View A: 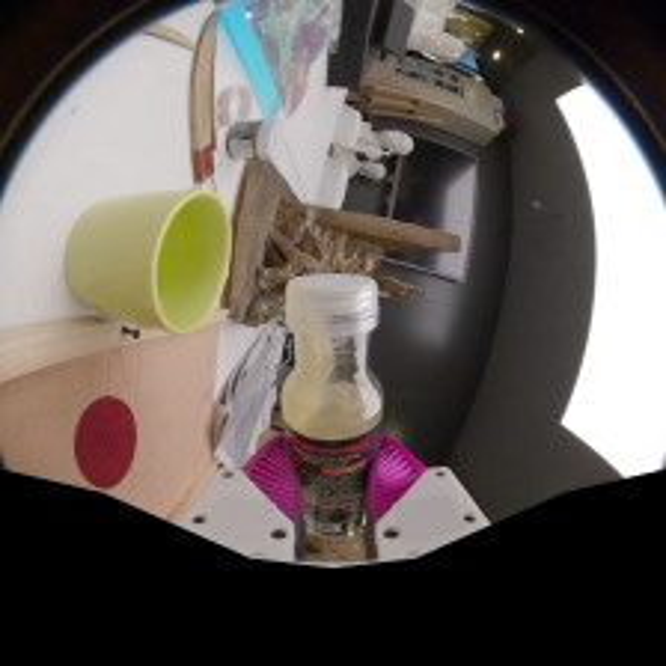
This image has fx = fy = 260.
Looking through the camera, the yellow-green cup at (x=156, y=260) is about 8 cm away.
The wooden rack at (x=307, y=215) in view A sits 43 cm from the camera.
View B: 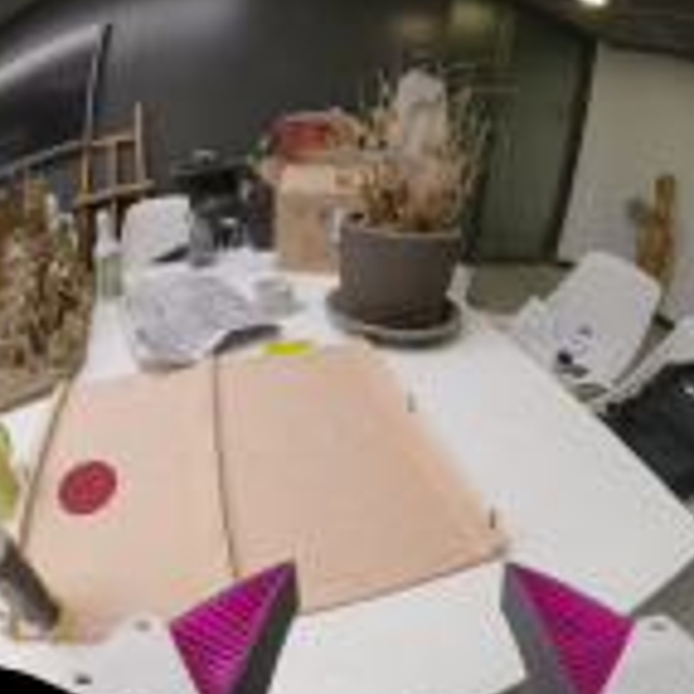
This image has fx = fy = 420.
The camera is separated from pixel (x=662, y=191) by 252 cm.
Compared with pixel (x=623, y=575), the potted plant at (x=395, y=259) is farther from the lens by 36 cm.
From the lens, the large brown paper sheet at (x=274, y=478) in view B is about 47 cm away.
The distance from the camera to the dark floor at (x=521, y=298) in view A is 210 cm.
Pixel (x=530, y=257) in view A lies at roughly 197 cm from the camera.
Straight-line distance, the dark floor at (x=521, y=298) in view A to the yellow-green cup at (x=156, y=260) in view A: 283 cm.
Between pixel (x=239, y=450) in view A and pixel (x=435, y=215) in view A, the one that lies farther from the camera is pixel (x=435, y=215) in view A.
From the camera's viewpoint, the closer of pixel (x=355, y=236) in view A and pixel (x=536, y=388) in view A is pixel (x=355, y=236) in view A.
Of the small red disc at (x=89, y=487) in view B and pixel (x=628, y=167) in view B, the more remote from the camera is pixel (x=628, y=167) in view B.
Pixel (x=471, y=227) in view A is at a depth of 220 cm.
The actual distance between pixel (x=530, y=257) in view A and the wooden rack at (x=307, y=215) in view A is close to 260 cm.
